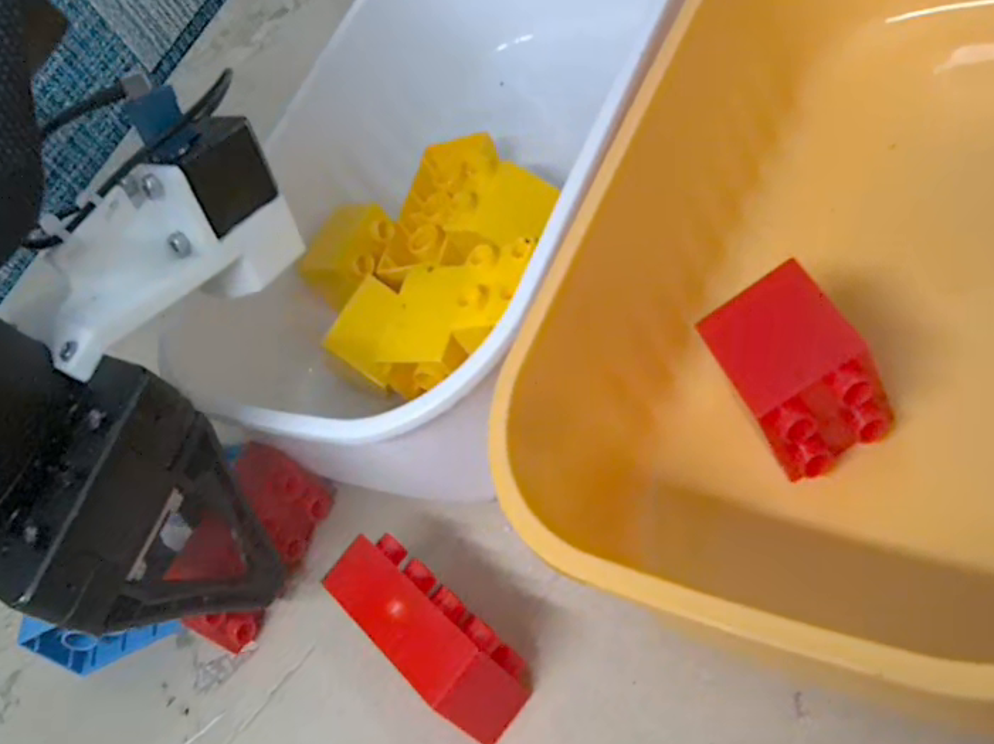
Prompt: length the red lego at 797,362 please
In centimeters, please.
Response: I'd guess 4.8 cm.

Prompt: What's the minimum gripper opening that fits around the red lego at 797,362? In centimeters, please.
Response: Somewhere near 3.2 cm.

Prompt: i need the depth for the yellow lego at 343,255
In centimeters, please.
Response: Looks like 37.9 cm.

